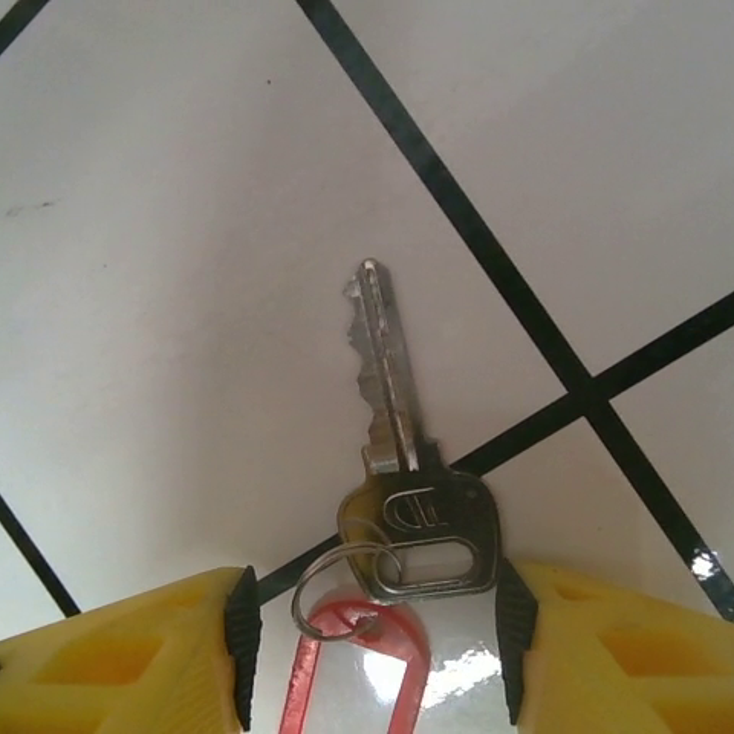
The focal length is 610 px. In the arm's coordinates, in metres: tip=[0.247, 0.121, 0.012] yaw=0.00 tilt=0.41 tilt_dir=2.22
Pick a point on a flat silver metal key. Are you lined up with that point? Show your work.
Flat silver metal key: at (390, 413)
Where the gripper would land: (383, 583)
Error right in the image ~ 0.001 m
Error up in the image ~ 0.028 m
Image right, in the arm's axes = (cos(yaw), sin(yaw)) = (cos(0.00), sin(0.00)) = (1.000, 0.000)
Image up, in the arm's axes = (-sin(yaw), cos(yaw)) = (0.000, 1.000)
Move = error right * image right + error up * image up = 0.001 * (1.000, 0.000) + 0.028 * (0.000, 1.000) = (0.001, 0.028) m
Target = tip + move = (0.247, 0.121) + (0.001, 0.028) = (0.248, 0.149) m
Distance to move = sqrt(0.001**2 + 0.028**2) = 0.028 m
Lined up (within 0.02 m)? 0.028 >= 0.02, so no
